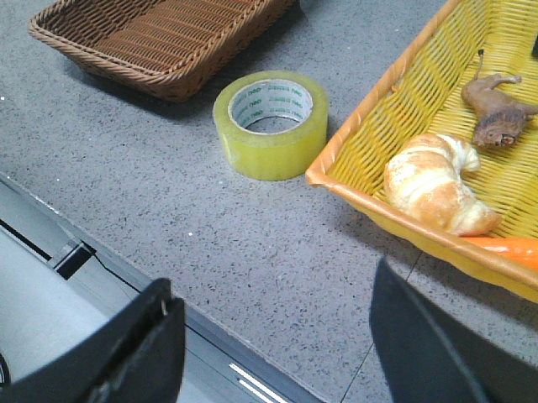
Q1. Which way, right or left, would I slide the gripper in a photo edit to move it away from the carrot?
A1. left

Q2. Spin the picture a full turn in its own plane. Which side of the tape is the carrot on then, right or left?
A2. right

